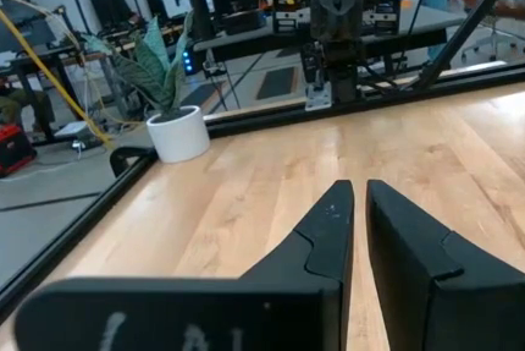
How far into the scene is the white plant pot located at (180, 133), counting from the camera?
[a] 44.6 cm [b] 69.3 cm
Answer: b
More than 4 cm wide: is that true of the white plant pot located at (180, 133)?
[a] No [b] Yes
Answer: b
